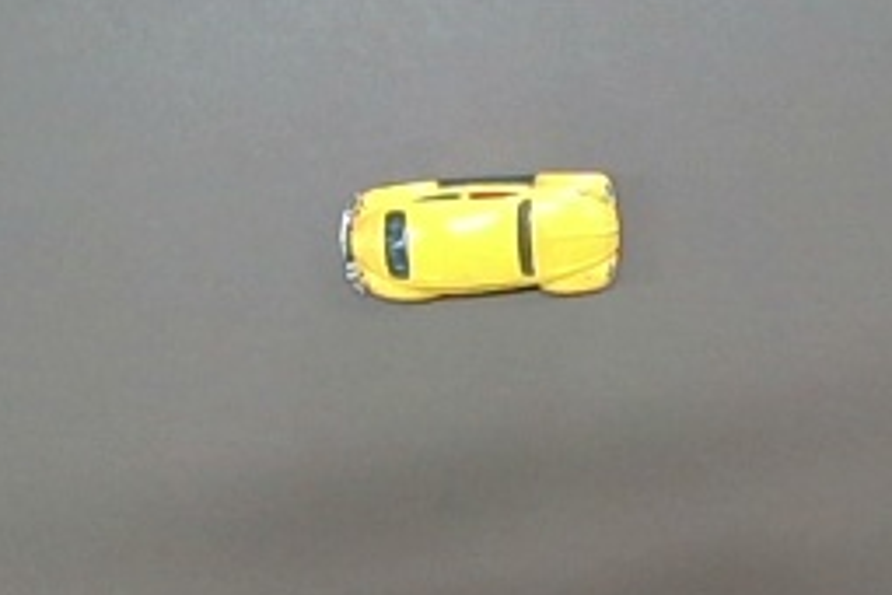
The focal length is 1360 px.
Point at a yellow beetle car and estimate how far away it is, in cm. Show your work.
Pixel: (456, 236)
Edge pixels: (340, 242), (616, 230)
Size in pixels = √((616 − 340)² + (242 − 230)²) = 276 px
Real size ≈ 10.8 cm
Depth = focal length × real size ÷ size in pixels = 1360 × 10.8 ÷ 276 = 53.2 cm
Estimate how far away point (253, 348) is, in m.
0.56
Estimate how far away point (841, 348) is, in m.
0.56
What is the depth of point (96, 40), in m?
0.54
